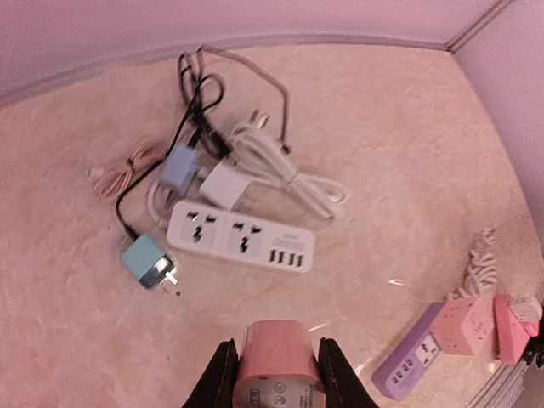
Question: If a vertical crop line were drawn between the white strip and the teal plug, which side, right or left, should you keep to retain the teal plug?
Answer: Left.

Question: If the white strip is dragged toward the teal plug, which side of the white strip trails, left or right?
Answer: Right.

